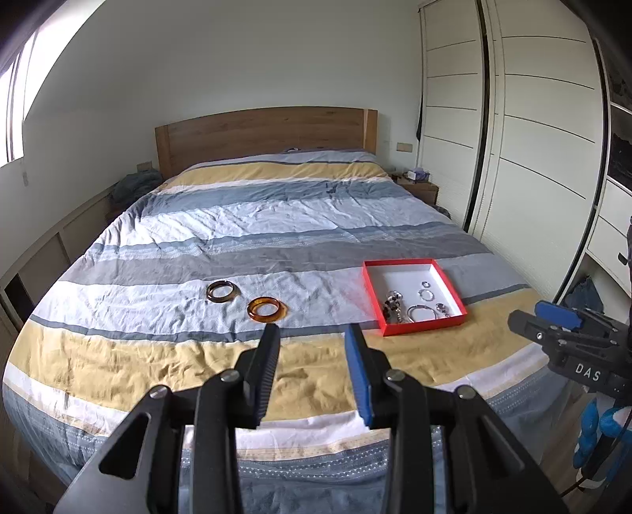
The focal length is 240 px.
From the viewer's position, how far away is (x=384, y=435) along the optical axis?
27.9 centimetres

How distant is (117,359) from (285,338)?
1.223 feet

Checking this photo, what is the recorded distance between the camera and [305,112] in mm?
1650

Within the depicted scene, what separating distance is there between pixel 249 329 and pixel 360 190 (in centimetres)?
105.5

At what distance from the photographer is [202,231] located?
841mm

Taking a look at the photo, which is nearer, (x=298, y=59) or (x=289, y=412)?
(x=289, y=412)

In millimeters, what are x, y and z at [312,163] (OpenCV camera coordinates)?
(-1, -706, 1561)

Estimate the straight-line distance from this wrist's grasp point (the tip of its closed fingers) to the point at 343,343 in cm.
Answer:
33.8

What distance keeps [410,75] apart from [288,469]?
8.479ft

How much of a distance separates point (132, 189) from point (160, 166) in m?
0.327

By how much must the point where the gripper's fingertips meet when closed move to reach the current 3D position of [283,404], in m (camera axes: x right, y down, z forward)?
(-0.046, 0.180, 0.202)

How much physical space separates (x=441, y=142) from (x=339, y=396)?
208.7 cm

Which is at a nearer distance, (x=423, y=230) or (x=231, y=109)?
(x=423, y=230)

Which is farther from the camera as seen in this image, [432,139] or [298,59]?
[432,139]

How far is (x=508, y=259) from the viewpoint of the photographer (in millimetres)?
1173

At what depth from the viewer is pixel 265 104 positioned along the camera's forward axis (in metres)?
1.595

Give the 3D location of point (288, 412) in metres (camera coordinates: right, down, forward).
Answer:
(-0.038, 0.223, 0.320)

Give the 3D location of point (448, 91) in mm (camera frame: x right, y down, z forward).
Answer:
(1094, -1409, 1352)

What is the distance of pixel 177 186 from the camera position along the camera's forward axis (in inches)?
53.32

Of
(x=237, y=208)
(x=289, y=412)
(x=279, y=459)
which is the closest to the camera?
(x=279, y=459)

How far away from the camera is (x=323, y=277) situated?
610mm

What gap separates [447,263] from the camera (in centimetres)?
65.5

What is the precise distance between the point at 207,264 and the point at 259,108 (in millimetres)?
1541

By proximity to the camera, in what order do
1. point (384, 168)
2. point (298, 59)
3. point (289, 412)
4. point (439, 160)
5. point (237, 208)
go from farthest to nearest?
point (384, 168), point (439, 160), point (298, 59), point (237, 208), point (289, 412)

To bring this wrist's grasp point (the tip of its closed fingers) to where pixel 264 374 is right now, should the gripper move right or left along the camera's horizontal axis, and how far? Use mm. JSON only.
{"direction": "left", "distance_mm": 18}

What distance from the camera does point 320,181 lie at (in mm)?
1395

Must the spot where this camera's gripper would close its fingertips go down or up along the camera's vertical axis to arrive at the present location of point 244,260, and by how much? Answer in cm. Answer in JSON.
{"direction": "up", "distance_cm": 5.1}
